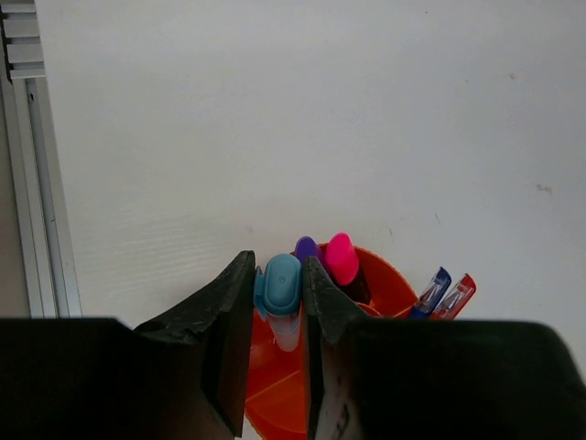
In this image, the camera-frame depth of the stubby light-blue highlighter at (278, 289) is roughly 13 cm.
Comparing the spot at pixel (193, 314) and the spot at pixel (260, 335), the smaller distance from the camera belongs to the spot at pixel (193, 314).
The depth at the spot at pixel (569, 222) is 46 cm.
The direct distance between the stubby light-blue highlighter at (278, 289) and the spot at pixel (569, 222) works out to 49 cm.
